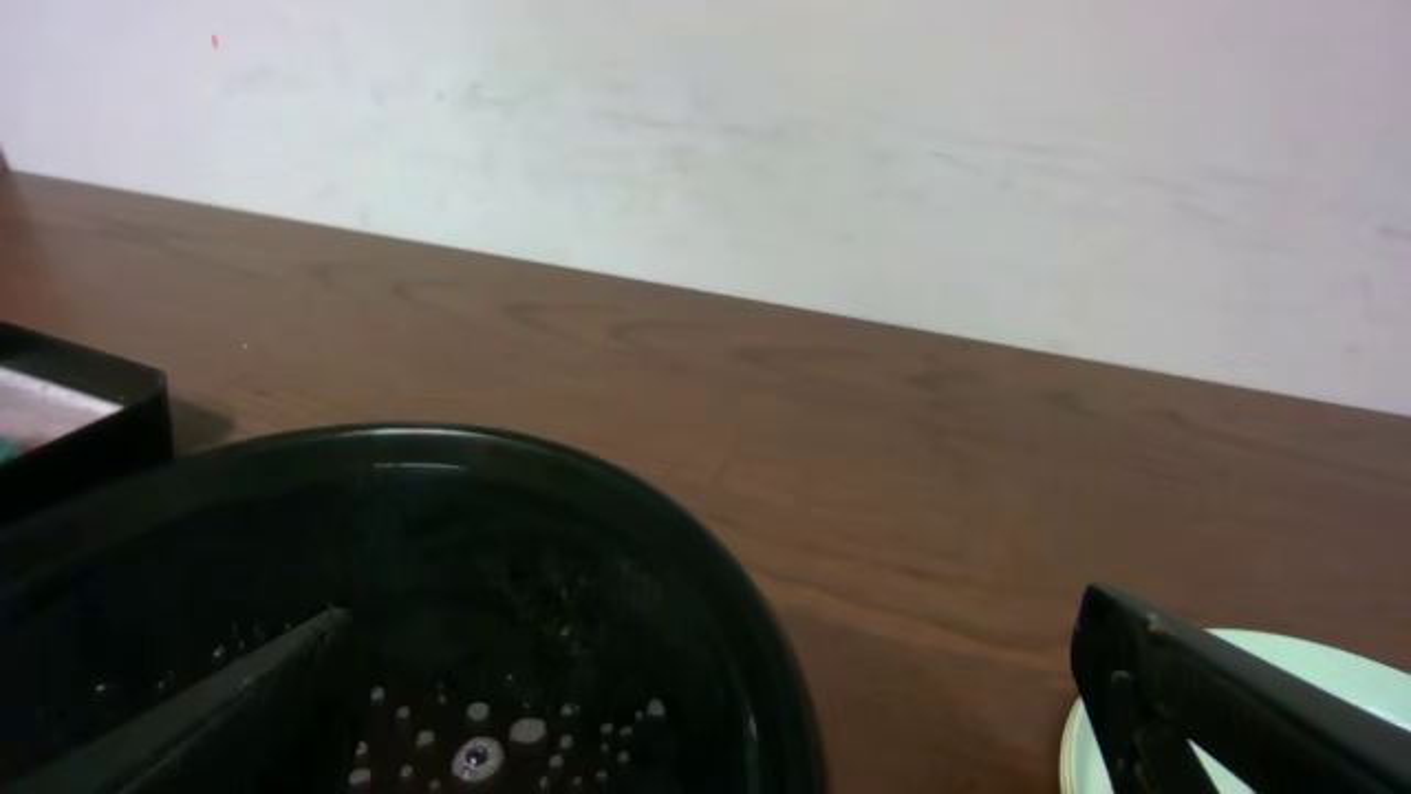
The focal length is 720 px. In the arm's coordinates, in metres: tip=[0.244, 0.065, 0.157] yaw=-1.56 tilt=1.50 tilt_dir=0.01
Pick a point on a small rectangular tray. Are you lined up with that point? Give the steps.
Small rectangular tray: pixel (111, 444)
Spot straight below the gripper: below the image
Offset right in the image ≈ -0.278 m
Offset up in the image ≈ 0.218 m
Image right, in the arm's axes = (cos(yaw), sin(yaw)) = (cos(-1.56), sin(-1.56)) = (0.011, -1.000)
Image up, in the arm's axes = (-sin(yaw), cos(yaw)) = (1.000, 0.011)
Move = offset right × image right + offset up × image up = -0.278 × (0.011, -1.000) + 0.218 × (1.000, 0.011) = (0.215, 0.280) m
Target = tip + move = (0.244, 0.065) + (0.215, 0.280) = (0.459, 0.345) m
Distance to move = √(0.215² + 0.280²) = 0.353 m
Lined up (within 0.02 m)? 0.353 ≥ 0.02, so no
